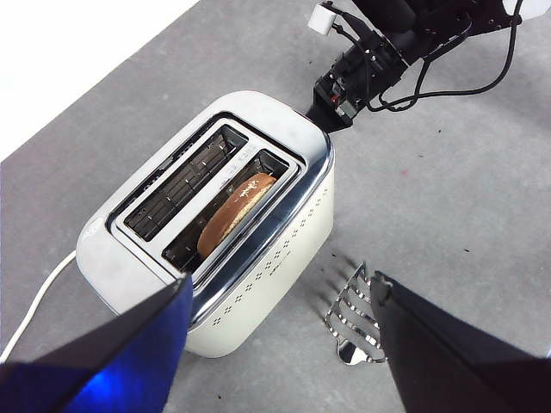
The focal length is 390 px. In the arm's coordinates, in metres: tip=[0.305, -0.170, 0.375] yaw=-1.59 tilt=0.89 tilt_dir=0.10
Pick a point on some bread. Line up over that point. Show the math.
Bread: at (237, 207)
Going straight down, the gripper lands at: (332, 388)
Offset right in the picture ≈ -0.068 m
Offset up in the picture ≈ 0.137 m
Picture right, in the arm's axes = (cos(yaw), sin(yaw)) = (cos(-1.59), sin(-1.59)) = (-0.019, -1.000)
Picture up, in the arm's axes = (-sin(yaw), cos(yaw)) = (1.000, -0.019)
Move = offset right · picture right + offset up · picture up = -0.068 · (-0.019, -1.000) + 0.137 · (1.000, -0.019) = (0.138, 0.065) m
New position = tip + move = (0.305, -0.170) + (0.138, 0.065) = (0.443, -0.105) m
Length of the move = √(0.138² + 0.065²) = 0.153 m
Already lined up (within 0.02 m)? 0.153 ≥ 0.02, so no
